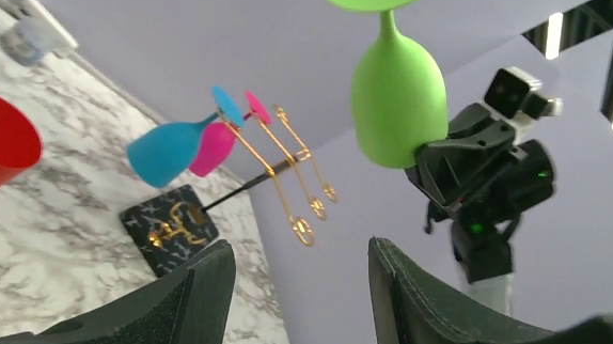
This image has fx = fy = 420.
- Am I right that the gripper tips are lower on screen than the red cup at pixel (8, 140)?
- Yes.
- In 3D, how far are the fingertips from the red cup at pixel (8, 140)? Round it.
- I estimate 40 centimeters.
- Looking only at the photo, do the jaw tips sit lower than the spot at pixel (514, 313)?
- No.
